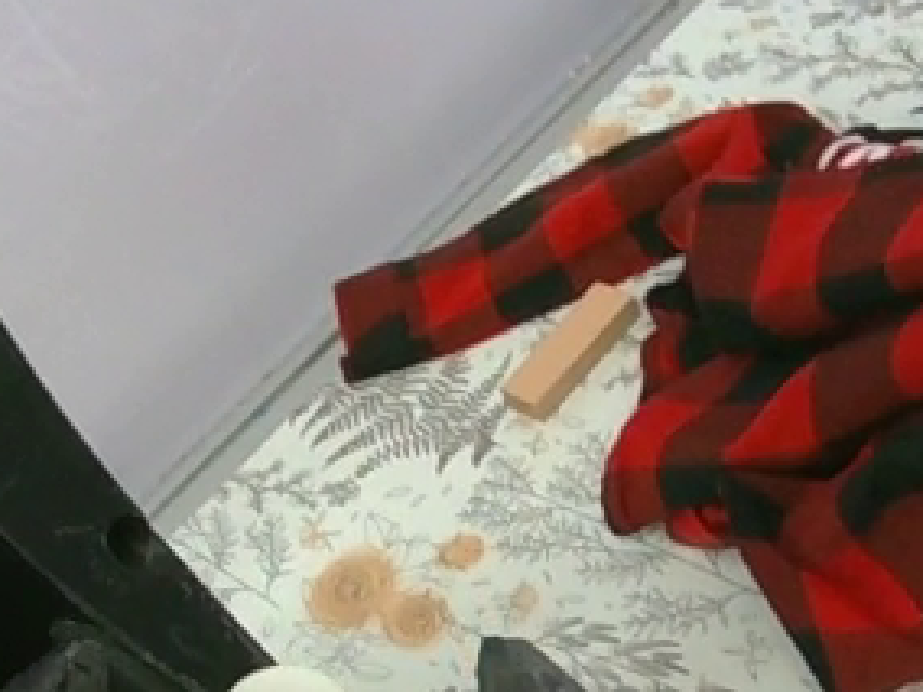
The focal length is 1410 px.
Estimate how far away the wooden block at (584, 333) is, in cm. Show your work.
Actual span ≈ 8.0 cm
Edges: (515, 411), (623, 290)
Apparent span = sqrt((623 - 515)^2 + (411 - 290)^2) = 162 px
Distance = focal length * actual span / apparent span = 1410 * 8.0 / 162 = 69.6 cm
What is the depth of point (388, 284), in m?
0.756
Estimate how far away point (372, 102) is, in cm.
82.3
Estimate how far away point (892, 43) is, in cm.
72.2
